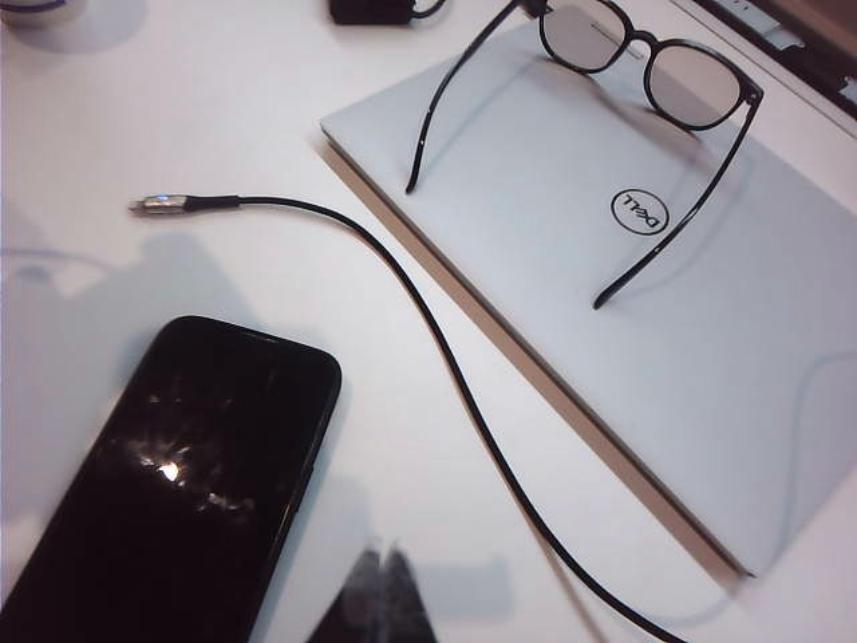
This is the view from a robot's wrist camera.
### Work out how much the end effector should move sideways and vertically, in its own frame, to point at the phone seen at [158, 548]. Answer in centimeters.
Shift 9.1 centimeters left and 10.1 centimeters down.

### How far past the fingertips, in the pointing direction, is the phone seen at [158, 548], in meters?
0.079 meters forward.

